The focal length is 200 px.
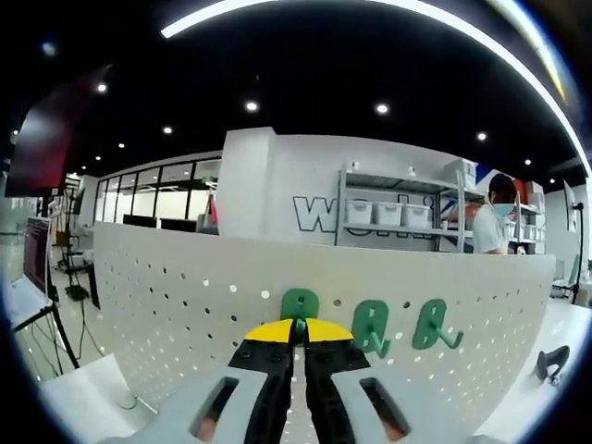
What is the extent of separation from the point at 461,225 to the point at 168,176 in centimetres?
521.5

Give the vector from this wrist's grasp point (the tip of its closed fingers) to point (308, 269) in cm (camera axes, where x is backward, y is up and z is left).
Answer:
(-0.2, 2.8, 0.5)

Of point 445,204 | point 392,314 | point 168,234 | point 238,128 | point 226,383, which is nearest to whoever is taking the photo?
point 226,383

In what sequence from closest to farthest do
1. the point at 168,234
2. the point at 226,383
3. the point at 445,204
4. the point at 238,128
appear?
the point at 226,383 < the point at 168,234 < the point at 445,204 < the point at 238,128

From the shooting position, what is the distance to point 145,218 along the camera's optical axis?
7.099ft

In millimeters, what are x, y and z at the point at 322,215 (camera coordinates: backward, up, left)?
(-2559, 180, -311)

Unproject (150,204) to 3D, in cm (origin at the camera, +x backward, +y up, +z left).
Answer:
(-359.8, 55.9, 347.3)

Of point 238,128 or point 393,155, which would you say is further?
point 238,128

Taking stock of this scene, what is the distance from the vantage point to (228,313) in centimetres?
13.8

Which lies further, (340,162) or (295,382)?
(340,162)

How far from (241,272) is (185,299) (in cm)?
6.8

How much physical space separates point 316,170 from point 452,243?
7.376 feet

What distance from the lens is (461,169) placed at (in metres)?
1.863

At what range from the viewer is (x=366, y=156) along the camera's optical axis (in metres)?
2.529

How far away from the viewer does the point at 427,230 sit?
5.968 ft

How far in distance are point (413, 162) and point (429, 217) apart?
0.854 meters

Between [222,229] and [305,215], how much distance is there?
1131mm

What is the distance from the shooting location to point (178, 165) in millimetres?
3482

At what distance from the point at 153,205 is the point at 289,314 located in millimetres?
4840

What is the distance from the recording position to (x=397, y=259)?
12.0 centimetres

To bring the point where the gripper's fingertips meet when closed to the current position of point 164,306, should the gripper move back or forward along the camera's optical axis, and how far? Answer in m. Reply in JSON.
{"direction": "forward", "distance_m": 0.023}

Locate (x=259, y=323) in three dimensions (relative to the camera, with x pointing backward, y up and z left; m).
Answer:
(-0.134, -0.072, 0.030)

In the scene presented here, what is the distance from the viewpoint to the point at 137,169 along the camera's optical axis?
3835mm

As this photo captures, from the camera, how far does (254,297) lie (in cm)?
13.5

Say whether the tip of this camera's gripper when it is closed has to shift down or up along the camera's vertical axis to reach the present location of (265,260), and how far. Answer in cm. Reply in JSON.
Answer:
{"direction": "up", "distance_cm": 3.3}

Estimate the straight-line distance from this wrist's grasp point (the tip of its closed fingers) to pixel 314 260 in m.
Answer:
0.034

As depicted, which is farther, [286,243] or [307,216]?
[307,216]
